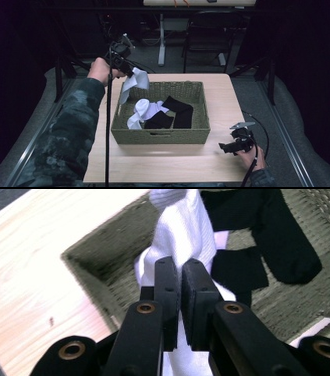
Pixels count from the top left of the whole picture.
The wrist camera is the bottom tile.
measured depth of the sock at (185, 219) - 119 millimetres
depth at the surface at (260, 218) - 360 millimetres
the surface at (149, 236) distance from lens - 372 millimetres
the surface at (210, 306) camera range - 85 millimetres
